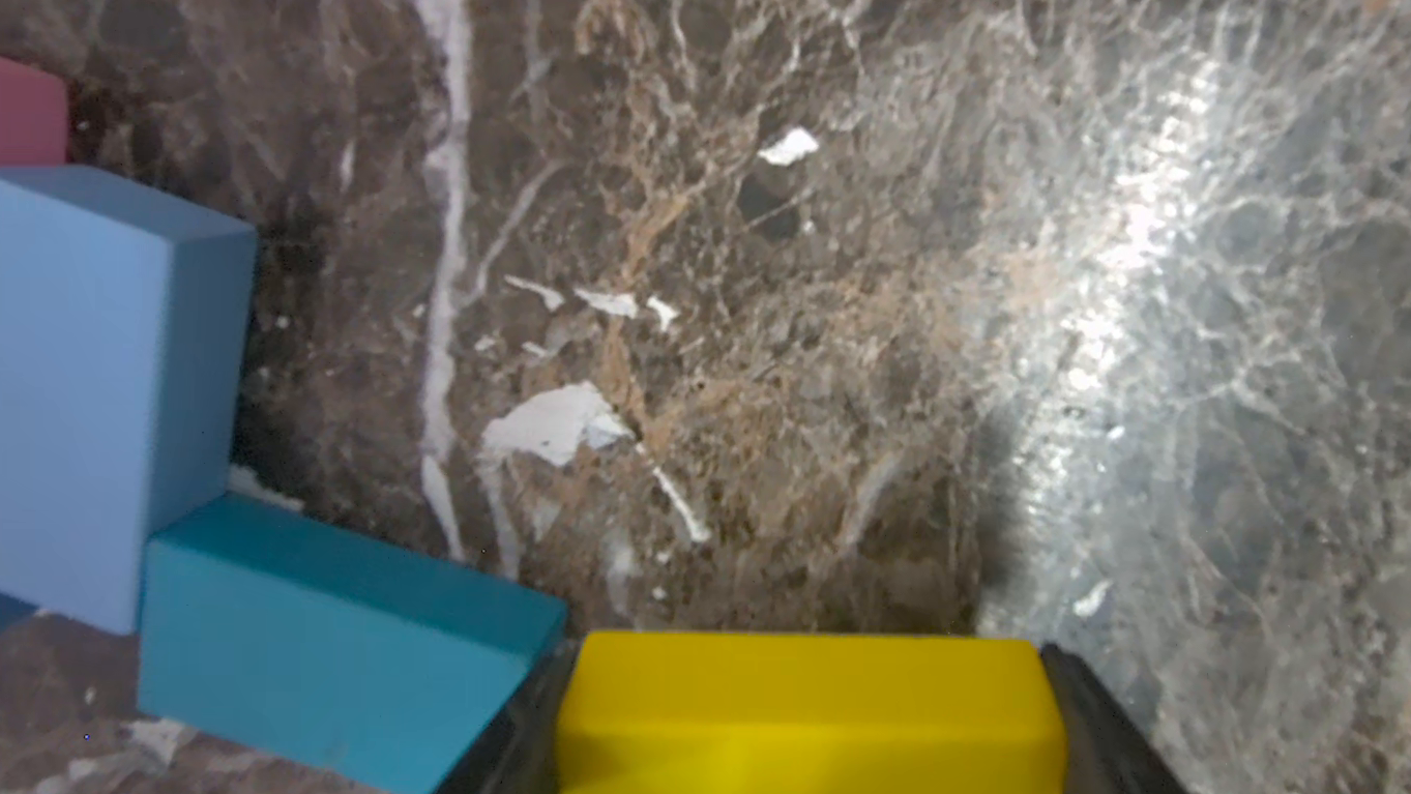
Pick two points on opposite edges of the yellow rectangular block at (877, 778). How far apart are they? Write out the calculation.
Actual size ≈ 5.9 cm
Opposite edges: (560, 778), (1064, 778)
Size in the image = 1064 - 560 = 504 px
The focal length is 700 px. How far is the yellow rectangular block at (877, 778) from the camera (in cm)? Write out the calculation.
Distance = focal length · actual size / size in the image = 700 · 5.9 / 504 = 8.2 cm
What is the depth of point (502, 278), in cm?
10.6
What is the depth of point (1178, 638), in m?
0.110
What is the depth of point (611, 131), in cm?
10.1
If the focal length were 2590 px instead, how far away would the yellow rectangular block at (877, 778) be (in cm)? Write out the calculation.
Distance = focal length · actual size / size in the image = 2590 · 5.9 / 504 = 30.3 cm
